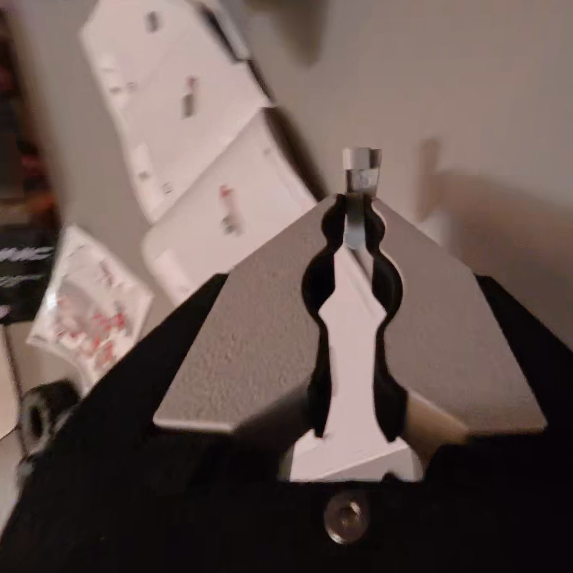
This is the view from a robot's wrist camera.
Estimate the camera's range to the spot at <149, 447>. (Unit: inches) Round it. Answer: ~3 in
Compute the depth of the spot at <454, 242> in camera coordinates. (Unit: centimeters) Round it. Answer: ~17 cm
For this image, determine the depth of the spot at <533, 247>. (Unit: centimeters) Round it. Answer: ~15 cm
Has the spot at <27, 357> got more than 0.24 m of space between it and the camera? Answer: Yep
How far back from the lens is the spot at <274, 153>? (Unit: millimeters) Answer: ~206 mm
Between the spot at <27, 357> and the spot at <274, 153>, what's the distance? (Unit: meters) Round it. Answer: ~0.37 m
